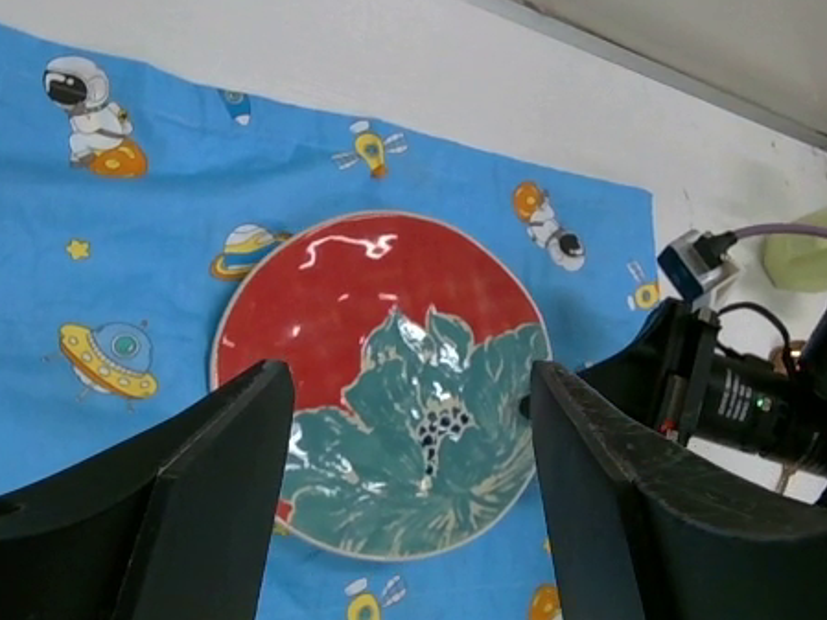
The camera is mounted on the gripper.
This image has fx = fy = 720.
Input: what's the side-to-side gap from the fingers to the blue cloth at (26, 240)
Output: Something like 21.5 cm left.
Input: From the fingertips, how far forward (along the gripper axis) is the plate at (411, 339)?
Output: That'd be 20.7 cm.
